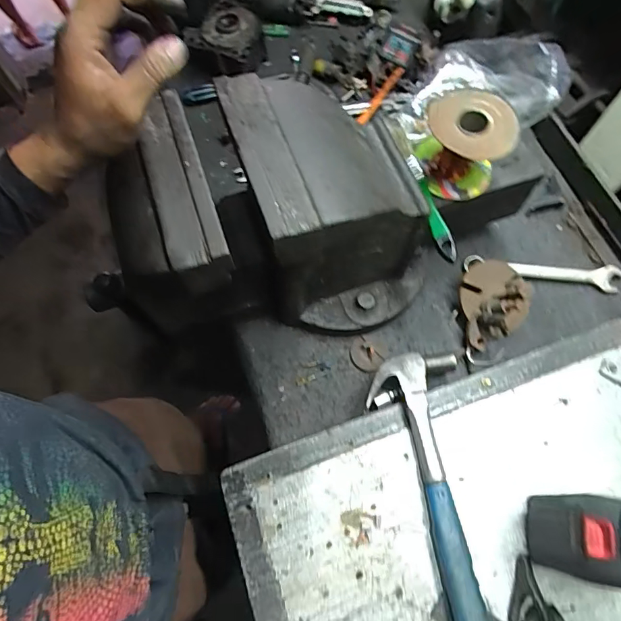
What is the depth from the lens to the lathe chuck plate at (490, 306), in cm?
59.2
